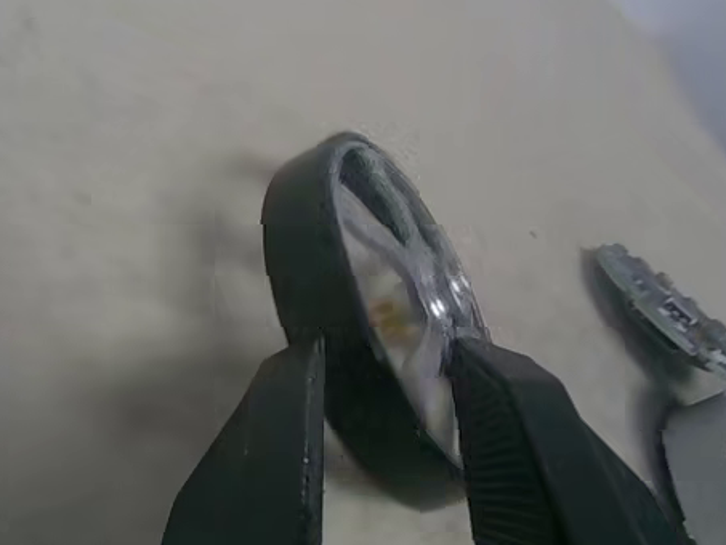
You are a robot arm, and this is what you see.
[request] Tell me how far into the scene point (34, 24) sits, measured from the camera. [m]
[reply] 0.127 m
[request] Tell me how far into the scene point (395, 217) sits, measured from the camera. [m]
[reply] 0.142 m
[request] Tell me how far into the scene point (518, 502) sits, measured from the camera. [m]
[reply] 0.071 m
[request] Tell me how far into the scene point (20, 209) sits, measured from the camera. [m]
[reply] 0.102 m
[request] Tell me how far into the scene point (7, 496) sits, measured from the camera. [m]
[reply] 0.080 m
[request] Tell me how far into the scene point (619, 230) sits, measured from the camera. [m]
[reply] 0.319 m
